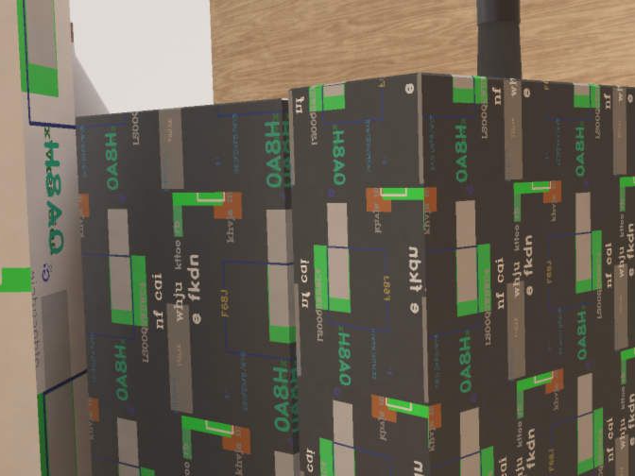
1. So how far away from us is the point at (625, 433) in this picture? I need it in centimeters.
I'd estimate 35.8 centimeters.
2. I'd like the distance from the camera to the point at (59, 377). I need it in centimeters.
Maybe 43.5 centimeters.
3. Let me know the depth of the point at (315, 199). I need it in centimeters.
31.2 centimeters, roughly.
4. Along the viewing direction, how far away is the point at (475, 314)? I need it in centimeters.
29.5 centimeters or so.
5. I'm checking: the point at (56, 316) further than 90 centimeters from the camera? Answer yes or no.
no
